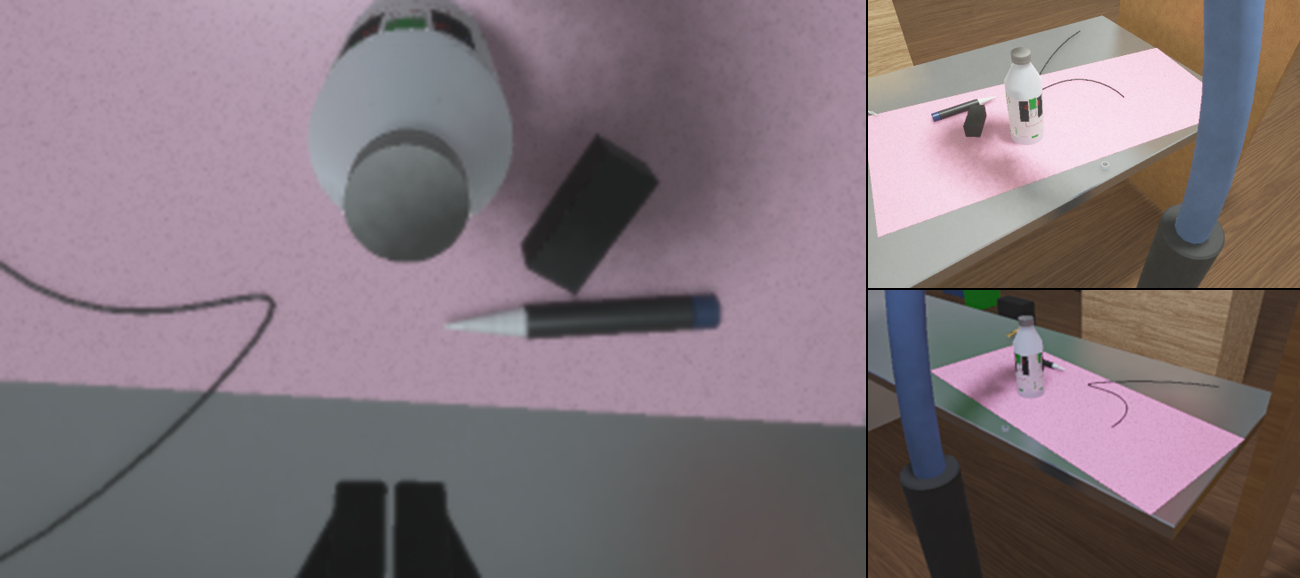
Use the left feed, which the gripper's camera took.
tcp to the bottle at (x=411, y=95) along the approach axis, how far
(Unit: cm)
approx. 13.6 centimetres

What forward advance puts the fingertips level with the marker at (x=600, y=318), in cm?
approx. 26.0 centimetres

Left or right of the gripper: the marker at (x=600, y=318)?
right

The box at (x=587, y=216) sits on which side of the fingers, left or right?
right

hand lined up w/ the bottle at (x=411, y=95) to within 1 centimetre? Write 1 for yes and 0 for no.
0

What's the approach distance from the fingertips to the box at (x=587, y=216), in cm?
approx. 24.6 centimetres

